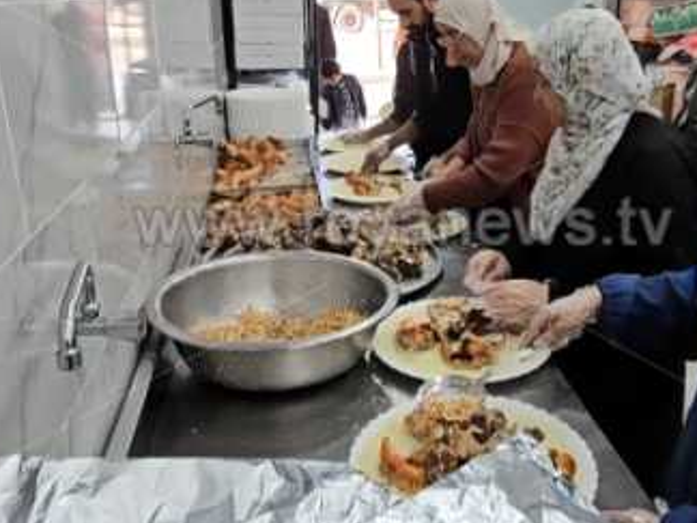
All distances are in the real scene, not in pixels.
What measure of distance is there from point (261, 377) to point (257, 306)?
13.6 inches

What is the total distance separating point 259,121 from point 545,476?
93.6 inches

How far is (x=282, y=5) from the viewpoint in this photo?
3033mm

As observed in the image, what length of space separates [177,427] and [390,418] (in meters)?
0.34

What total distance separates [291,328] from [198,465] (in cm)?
68

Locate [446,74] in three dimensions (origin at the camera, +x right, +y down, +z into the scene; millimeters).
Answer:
(433, -821, 2878)

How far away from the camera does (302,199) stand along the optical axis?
2075mm

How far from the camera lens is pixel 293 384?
1130 mm

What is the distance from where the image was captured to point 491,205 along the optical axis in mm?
2182

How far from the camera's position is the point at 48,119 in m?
0.83

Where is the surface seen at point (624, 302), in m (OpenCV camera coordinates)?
(0.56, 0.08, 1.32)

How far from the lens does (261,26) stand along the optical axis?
3065 millimetres

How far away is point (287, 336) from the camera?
1246 millimetres

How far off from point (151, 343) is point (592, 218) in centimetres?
104

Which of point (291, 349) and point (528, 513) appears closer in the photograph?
point (528, 513)

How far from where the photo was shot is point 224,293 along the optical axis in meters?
1.42

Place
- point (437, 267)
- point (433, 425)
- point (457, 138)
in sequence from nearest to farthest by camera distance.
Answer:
point (433, 425) → point (437, 267) → point (457, 138)

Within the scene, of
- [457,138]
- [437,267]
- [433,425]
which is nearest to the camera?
[433,425]

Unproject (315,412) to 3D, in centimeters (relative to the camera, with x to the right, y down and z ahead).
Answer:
(-5, 25, 113)

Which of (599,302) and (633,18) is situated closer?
(599,302)

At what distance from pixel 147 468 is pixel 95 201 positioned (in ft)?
1.74

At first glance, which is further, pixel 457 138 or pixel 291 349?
pixel 457 138

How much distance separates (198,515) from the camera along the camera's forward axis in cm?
57
